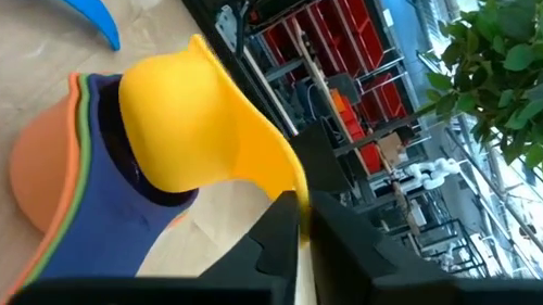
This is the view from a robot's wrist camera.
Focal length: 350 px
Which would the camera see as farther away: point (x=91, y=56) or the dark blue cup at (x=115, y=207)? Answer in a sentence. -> I think point (x=91, y=56).
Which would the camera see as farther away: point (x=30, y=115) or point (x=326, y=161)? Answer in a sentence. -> I think point (x=326, y=161).
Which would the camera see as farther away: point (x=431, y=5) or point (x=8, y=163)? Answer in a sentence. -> I think point (x=431, y=5).
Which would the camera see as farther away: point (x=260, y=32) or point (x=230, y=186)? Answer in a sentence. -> I think point (x=260, y=32).
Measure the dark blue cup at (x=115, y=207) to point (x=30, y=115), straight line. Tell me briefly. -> About 9.5 cm apart.
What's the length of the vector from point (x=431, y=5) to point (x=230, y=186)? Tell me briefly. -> Around 441.0 cm, point to point.
